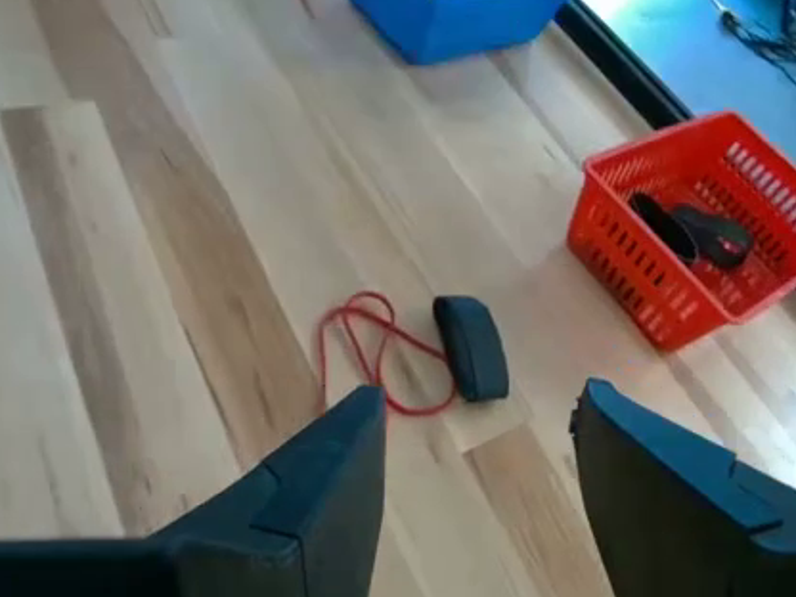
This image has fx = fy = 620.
**Question:** left or right to line up w/ the red basket located at 705,165?
**Answer:** right

**Question:** whats the distance to the blue basket located at 448,6 from the gripper fingers
Report lengths in mm.
**Answer:** approx. 339 mm

**Question:** Report the distance the red basket located at 705,165 lies ahead of the fingertips along the gripper's heading. Report lengths in mm.
**Answer:** approx. 323 mm

